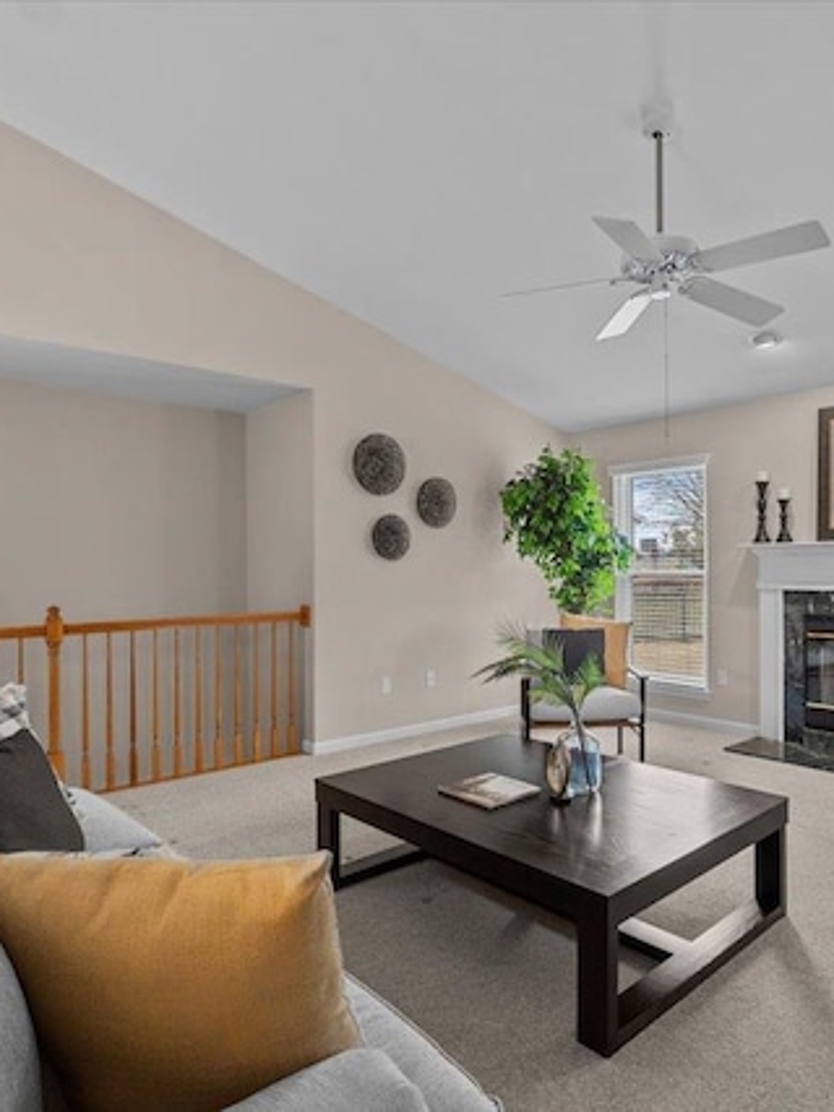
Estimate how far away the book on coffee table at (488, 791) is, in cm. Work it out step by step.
Endpoints: (437, 788), (540, 792)
Actual size ≈ 35.8 cm
Size in pixels = √((540 − 437)² + (792 − 788)²) = 103 px
Focal length ≈ 770 px
Depth = focal length × actual size ÷ size in pixels = 770 × 35.8 ÷ 103 = 267.6 cm
